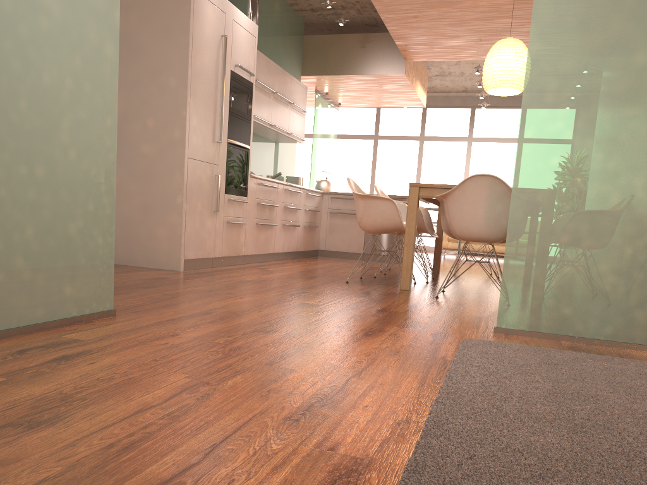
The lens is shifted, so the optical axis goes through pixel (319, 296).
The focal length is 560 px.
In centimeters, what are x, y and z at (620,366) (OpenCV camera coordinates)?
(111, 26, 206)

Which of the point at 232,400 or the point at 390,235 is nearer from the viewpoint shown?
the point at 232,400

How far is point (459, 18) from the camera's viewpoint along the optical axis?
20.1ft

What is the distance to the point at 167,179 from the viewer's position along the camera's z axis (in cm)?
444

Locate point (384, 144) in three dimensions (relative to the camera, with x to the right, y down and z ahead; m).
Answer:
(1.45, -3.40, 12.42)

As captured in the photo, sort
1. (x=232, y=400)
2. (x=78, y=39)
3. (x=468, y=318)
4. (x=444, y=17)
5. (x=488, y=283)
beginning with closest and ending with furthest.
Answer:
(x=232, y=400) → (x=78, y=39) → (x=468, y=318) → (x=488, y=283) → (x=444, y=17)

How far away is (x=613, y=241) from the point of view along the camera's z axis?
250cm

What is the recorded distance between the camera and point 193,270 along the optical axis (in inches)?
182

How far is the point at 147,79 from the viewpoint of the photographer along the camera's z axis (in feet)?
14.4

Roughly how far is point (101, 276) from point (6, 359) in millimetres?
737

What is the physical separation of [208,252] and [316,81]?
4821 mm

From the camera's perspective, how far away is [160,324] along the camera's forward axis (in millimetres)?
2327

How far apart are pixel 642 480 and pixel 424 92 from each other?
30.9ft

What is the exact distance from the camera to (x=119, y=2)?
227 cm

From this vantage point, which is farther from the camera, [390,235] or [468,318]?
[390,235]

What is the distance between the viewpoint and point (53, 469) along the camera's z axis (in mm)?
989

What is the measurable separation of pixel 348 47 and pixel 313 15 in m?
0.66

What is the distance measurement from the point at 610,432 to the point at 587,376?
1.95 feet

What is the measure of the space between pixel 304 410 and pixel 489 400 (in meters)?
0.52

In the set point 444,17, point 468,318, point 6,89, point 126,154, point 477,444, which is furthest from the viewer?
point 444,17

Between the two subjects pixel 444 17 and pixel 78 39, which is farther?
pixel 444 17

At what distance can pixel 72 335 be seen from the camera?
2.02 metres

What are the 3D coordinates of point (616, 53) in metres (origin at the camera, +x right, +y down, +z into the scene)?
(1.29, -1.06, 2.42)
